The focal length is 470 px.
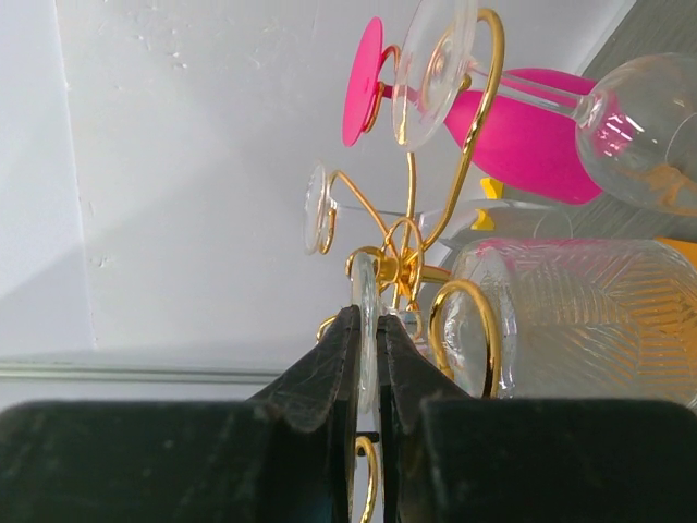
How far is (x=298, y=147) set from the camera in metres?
0.646

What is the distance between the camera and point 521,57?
0.565 m

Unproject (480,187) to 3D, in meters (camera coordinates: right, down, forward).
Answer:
(0.206, -0.114, 0.720)

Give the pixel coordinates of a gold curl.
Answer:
(464, 327)

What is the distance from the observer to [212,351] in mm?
1042

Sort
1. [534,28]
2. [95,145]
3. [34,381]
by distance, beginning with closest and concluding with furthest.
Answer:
1. [534,28]
2. [95,145]
3. [34,381]

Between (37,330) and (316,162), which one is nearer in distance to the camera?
(316,162)

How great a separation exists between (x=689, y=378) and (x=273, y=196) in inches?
24.55

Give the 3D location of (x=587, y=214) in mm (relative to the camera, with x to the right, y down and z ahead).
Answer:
(279, -55, 530)

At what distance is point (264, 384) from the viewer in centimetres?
112.5

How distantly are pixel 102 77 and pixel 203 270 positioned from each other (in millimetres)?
359

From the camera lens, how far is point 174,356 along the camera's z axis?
103.9cm

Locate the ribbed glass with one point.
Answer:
[589,321]

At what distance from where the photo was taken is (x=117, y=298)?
0.863 metres

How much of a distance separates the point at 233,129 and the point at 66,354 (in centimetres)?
66.8

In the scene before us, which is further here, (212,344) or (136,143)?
(212,344)

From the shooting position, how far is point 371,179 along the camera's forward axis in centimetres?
70.1

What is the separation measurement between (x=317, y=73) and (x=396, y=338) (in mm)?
514

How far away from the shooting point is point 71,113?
0.578m
